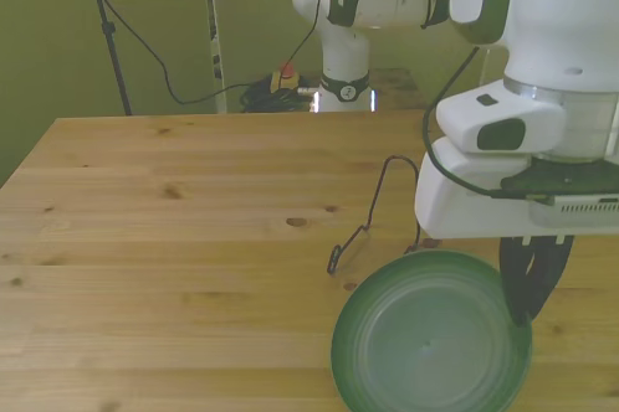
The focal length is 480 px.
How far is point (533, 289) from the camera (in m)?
0.41
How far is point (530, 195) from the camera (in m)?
0.36
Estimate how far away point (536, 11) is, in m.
0.31
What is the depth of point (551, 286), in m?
0.40
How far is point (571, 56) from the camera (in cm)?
30.7
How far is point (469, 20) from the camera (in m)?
0.38
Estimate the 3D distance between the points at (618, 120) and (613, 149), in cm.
2.1
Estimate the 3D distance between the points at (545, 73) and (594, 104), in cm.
3.5
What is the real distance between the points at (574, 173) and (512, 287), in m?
0.11
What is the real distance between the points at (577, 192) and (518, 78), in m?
0.10
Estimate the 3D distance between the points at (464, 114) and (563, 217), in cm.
11.8
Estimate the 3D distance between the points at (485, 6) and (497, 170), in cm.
12.2
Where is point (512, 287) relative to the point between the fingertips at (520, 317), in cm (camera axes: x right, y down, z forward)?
-1.7, -3.3, -2.2
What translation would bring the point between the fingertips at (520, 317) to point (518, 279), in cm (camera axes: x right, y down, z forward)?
-1.5, -4.1, -2.8
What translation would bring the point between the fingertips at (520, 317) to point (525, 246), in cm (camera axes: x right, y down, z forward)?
-1.7, -7.1, -4.0
